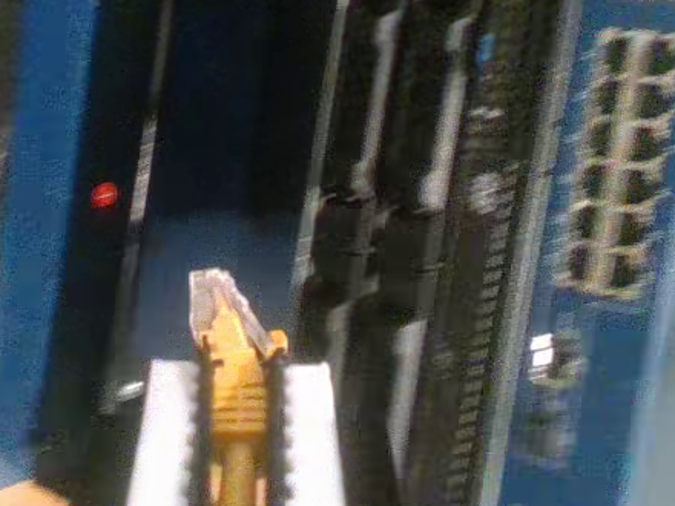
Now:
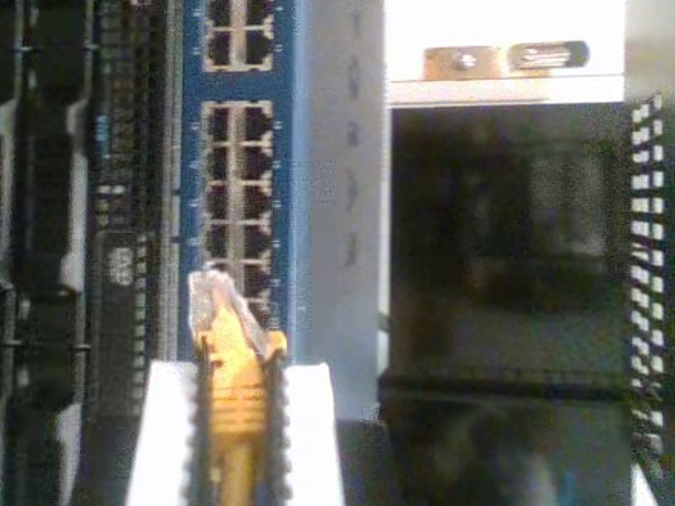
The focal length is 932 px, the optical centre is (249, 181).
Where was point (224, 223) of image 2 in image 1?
[605, 163]
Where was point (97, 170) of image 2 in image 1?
[474, 91]
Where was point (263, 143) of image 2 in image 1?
[666, 80]
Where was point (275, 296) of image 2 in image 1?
[654, 250]
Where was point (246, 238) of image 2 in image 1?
[628, 182]
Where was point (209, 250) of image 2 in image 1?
[583, 190]
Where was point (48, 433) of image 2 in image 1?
[387, 344]
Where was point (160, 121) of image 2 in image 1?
[550, 45]
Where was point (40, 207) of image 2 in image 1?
[410, 121]
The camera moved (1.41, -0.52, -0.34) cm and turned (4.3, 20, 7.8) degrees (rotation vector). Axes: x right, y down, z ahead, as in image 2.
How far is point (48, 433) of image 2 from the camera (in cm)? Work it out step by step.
In image 1: (387, 344)
Lens distortion: small
Corrected for the turn = (387, 344) rotated by (-4.3, -20, -7.8) degrees = (85, 421)
Shift in x = 85 - 48 = 37 px
Pixels from centre = 85 - 249 = -164 px
Depth = (focal length * move right - pixels from centre * move ahead) / shift = (932 * 1.41 - (-164) * (-0.34)) / 37 = (1314.12 - 55.76) / 37 = 1258.36 / 37 = 34.0 cm
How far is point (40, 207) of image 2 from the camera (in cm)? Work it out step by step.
In image 1: (410, 121)
Lens distortion: small
Corrected for the turn = (410, 121) rotated by (-4.3, -20, -7.8) degrees = (77, 193)
Shift in x = 77 - 40 = 37 px
Pixels from centre = 77 - 249 = -172 px
Depth = (focal length * move right - pixels from centre * move ahead) / shift = (932 * 1.41 - (-172) * (-0.34)) / 37 = (1314.12 - 58.48) / 37 = 1255.64 / 37 = 33.9 cm
